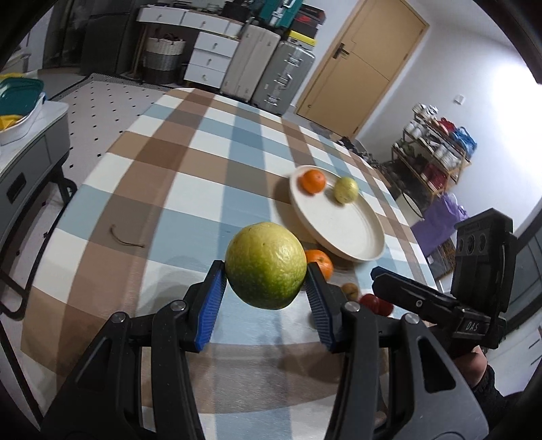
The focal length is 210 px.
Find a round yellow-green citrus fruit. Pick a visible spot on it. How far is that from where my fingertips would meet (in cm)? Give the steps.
Where the fingertips would meet: at (265, 265), depth ≈ 13.1 cm
Round yellow-green citrus fruit: at (266, 266), depth ≈ 10.2 cm
Ahead = object depth - fingertip depth = 10.2 - 13.1 = -2.9 cm
Right of the fingertips ≈ 0.1 cm
Down from the fingertips ≈ -0.7 cm
Total distance = sqrt(ahead^2 + right^2 + down^2) = sqrt((-2.9)^2 + 0.1^2 + (-0.7)^2) = 3.0 cm
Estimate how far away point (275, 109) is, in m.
1.95
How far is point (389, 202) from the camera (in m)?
0.58
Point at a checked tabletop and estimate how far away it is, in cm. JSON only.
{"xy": [176, 190], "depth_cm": 25.4}
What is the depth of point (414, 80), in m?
1.65
